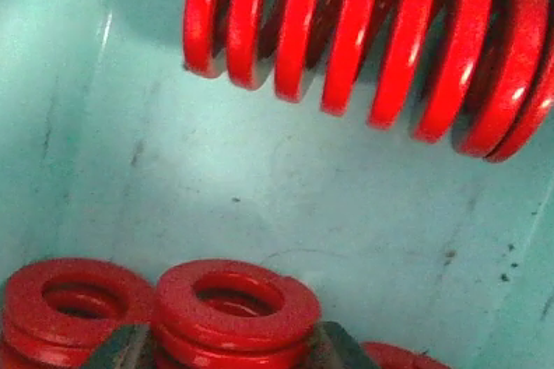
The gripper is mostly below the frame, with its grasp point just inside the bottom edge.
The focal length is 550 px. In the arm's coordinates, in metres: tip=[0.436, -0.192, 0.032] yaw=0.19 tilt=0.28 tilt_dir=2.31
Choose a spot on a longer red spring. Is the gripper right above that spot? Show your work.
Longer red spring: at (413, 24)
Going straight down, the gripper lands at: (226, 359)
Offset right in the picture ≈ 0.027 m
Offset up in the picture ≈ 0.056 m
Picture right, in the arm's axes = (cos(yaw), sin(yaw)) = (cos(0.19), sin(0.19)) = (0.982, 0.189)
Picture up, in the arm's axes = (-sin(yaw), cos(yaw)) = (-0.189, 0.982)
Move = offset right · picture right + offset up · picture up = 0.027 · (0.982, 0.189) + 0.056 · (-0.189, 0.982) = (0.016, 0.060) m
Target = tip + move = (0.436, -0.192) + (0.016, 0.060) = (0.452, -0.132) m
Distance to move = √(0.016² + 0.060²) = 0.062 m
Lined up (within 0.02 m)? 0.062 ≥ 0.02, so no
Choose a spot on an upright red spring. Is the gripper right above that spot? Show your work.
Upright red spring: at (235, 331)
Going straight down, the gripper lands at: (226, 359)
Offset right in the picture ≈ 0.003 m
Offset up in the picture ≈ 0.011 m
Picture right, in the arm's axes = (cos(yaw), sin(yaw)) = (cos(0.19), sin(0.19)) = (0.982, 0.189)
Picture up, in the arm's axes = (-sin(yaw), cos(yaw)) = (-0.189, 0.982)
Move = offset right · picture right + offset up · picture up = 0.003 · (0.982, 0.189) + 0.011 · (-0.189, 0.982) = (0.001, 0.011) m
Target = tip + move = (0.436, -0.192) + (0.001, 0.011) = (0.437, -0.181) m
Distance to move = √(0.001² + 0.011²) = 0.011 m
Lined up (within 0.02 m)? 0.011 < 0.02, so yes
